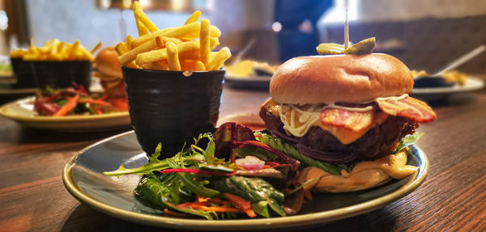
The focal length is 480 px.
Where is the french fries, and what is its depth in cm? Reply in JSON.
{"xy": [172, 45], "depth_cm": 38.8}
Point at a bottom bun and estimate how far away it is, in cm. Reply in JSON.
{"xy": [359, 175], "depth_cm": 34.5}
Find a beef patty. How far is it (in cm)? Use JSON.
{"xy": [355, 149], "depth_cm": 35.7}
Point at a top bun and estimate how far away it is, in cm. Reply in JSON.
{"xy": [339, 79], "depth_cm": 35.4}
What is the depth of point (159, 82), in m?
0.406
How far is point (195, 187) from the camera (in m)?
0.320
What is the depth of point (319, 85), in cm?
35.8
